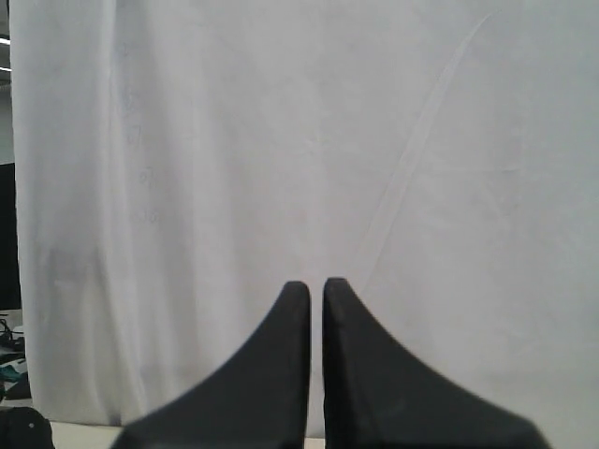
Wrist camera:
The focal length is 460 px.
Measure the surface at 343,158 to the surface at 386,295, straight line. (in inches) No need to be exact. Number only. Answer: 9
Would you say the surface at 342,36 lies more than 20 in from where the camera is? Yes or no? Answer: yes
What distance is the surface at 239,193 from the camera at in inches? No need to be exact. Number only. Answer: 31
what depth is the surface at 160,181 at
(in inches) No need to be exact. Number only. Answer: 33
What's the camera depth reading for the surface at 386,295 in inches? No need to be exact. Number only. Answer: 30
